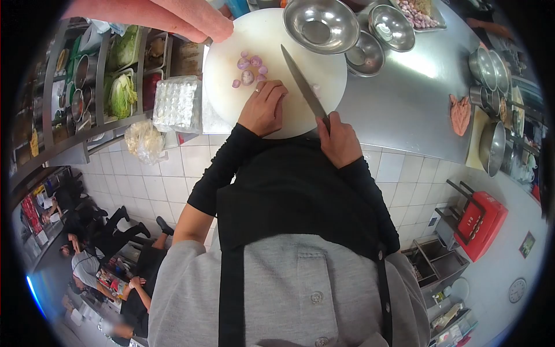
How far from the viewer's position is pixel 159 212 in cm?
173.3

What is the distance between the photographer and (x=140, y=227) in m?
1.903

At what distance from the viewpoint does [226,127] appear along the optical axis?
1.746 ft

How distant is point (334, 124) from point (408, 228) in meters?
2.355

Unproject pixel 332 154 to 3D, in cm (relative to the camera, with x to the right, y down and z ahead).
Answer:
(10.0, -4.6, 34.5)

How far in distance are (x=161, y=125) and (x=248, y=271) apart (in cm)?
110.7

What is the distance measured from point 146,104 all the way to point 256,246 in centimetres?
139.1

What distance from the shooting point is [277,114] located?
0.386 metres

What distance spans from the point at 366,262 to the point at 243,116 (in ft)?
1.163

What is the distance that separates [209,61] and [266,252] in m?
0.458

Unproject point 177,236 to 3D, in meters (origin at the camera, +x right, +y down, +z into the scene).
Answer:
(-0.222, 0.125, 0.316)

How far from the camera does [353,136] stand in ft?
1.084

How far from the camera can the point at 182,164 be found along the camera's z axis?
1496 millimetres

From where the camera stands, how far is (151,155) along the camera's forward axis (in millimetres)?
903

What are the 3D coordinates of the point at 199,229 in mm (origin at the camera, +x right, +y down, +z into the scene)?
(-174, 108, 333)

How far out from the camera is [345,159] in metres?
0.333

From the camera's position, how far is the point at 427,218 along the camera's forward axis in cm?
183.2
